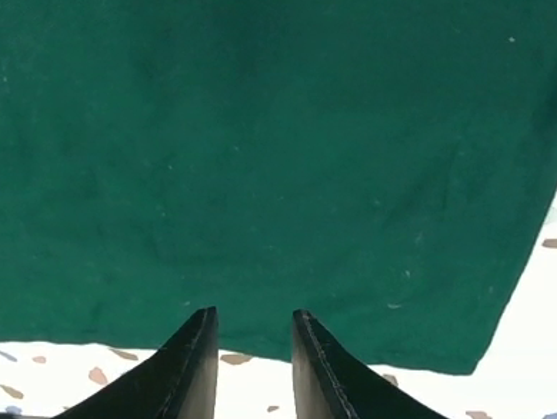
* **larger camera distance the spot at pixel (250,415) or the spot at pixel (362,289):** The spot at pixel (250,415)
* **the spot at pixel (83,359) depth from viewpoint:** 0.302 m
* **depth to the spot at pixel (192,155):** 0.200 m
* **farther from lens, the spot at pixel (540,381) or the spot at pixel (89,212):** The spot at pixel (540,381)
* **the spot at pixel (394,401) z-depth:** 0.084 m
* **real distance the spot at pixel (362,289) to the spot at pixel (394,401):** 0.154 m
